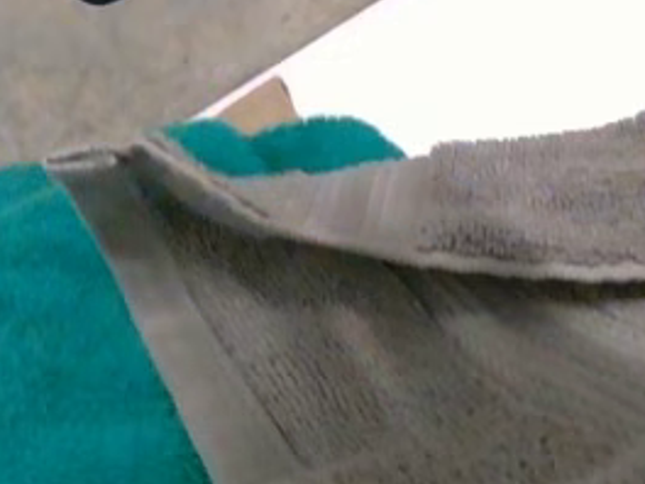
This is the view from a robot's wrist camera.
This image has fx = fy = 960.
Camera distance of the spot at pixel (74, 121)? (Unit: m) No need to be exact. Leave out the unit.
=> 0.61
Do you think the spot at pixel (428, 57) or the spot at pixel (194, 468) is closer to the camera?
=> spot at pixel (194, 468)
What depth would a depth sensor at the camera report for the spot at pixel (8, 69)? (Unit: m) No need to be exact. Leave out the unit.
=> 0.59
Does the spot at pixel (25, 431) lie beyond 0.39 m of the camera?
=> Nope
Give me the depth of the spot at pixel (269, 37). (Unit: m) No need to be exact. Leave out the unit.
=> 0.63
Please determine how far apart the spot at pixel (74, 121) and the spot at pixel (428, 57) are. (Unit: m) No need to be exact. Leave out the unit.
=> 0.23
